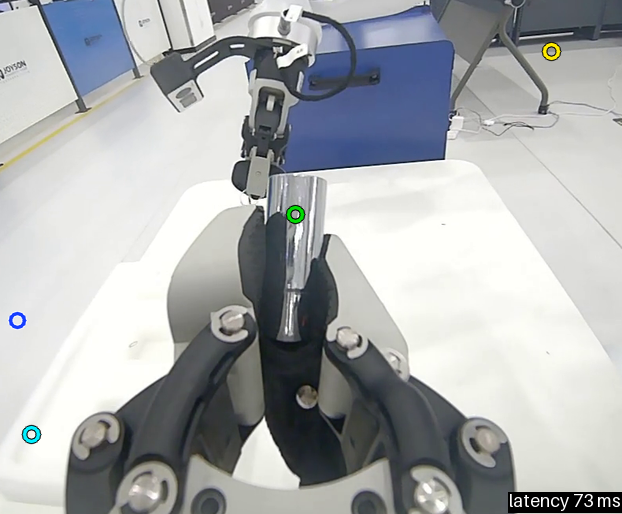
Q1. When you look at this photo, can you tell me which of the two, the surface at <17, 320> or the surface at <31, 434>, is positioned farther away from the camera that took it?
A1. the surface at <17, 320>

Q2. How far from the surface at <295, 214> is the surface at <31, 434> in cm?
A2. 38.2 cm

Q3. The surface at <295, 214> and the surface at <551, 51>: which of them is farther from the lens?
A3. the surface at <551, 51>

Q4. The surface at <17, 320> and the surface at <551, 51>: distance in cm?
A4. 461.6 cm

